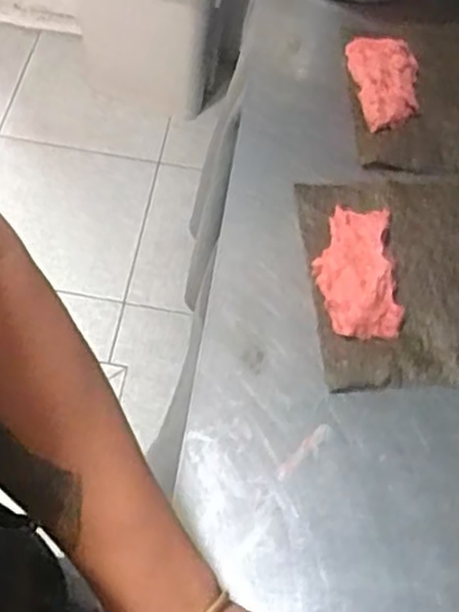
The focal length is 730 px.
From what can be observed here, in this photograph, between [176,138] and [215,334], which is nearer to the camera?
[215,334]

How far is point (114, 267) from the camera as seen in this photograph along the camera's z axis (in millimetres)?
1514

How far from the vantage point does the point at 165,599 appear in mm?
391

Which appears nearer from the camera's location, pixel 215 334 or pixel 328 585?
pixel 328 585

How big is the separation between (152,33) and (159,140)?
277 millimetres

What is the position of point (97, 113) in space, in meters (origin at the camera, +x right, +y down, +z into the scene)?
(-0.327, -0.479, 1.784)

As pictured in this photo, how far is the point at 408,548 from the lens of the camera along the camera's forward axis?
0.52m

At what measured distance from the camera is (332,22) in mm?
803

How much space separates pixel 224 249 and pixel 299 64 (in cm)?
26.9

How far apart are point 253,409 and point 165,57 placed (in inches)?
48.84

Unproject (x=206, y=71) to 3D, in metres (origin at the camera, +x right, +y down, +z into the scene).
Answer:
(-0.054, -0.557, 1.706)

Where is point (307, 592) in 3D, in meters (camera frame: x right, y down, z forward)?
(0.051, 0.189, 0.497)

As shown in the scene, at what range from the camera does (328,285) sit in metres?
0.61

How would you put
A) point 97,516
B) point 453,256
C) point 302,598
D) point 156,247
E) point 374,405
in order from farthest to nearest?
point 156,247, point 453,256, point 374,405, point 302,598, point 97,516

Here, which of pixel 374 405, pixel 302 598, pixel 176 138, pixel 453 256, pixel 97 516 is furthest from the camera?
pixel 176 138

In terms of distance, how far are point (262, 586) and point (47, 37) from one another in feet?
5.45

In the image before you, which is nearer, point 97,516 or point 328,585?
point 97,516

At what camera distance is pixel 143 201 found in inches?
64.77

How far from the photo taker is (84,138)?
176.5 cm

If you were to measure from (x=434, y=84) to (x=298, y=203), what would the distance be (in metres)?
0.23

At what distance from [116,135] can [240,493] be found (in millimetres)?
1391

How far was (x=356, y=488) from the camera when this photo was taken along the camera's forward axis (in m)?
0.53

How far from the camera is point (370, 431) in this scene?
1.820 ft
